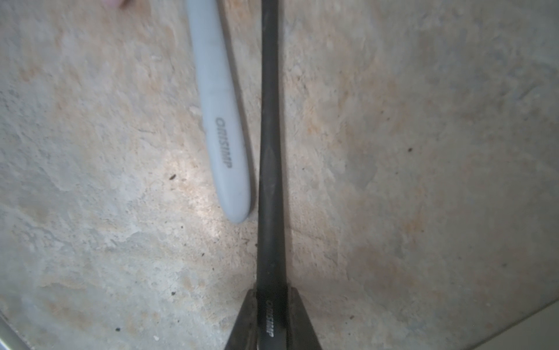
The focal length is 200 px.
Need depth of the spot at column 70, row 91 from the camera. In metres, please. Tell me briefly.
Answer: The estimated depth of the spot at column 70, row 91 from the camera is 0.084 metres.
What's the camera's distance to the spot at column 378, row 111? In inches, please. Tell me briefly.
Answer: The range from the camera to the spot at column 378, row 111 is 3.3 inches.
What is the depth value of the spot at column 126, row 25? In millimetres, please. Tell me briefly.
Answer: The camera is separated from the spot at column 126, row 25 by 80 millimetres.
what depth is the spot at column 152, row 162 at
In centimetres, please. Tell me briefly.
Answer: The spot at column 152, row 162 lies at roughly 8.9 centimetres from the camera.
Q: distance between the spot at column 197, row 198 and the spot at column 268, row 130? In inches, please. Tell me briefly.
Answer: The spot at column 197, row 198 and the spot at column 268, row 130 are 1.7 inches apart.
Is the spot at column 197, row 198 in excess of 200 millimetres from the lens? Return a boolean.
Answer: False
